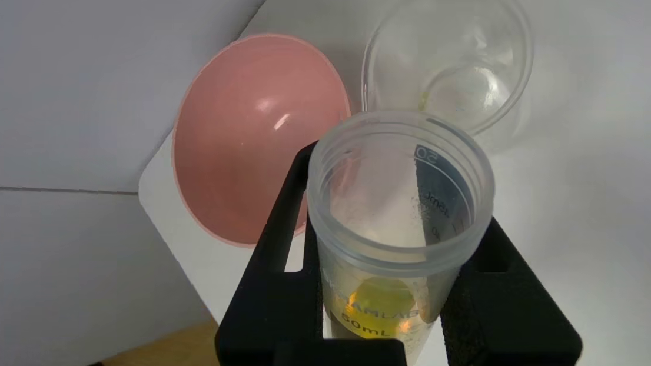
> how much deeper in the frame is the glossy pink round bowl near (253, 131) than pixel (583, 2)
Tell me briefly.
Close to 80mm.
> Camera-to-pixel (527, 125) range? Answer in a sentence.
The camera is 269mm from pixel (527, 125).
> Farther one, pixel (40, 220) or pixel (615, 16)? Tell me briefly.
Pixel (40, 220), by depth.
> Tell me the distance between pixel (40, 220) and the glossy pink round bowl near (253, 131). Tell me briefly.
Roughly 240mm.
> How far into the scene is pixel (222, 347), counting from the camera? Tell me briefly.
Somewhere near 66mm.
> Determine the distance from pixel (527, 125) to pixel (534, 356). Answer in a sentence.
They're about 245mm apart.
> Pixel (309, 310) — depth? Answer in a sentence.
I'd say 72mm.
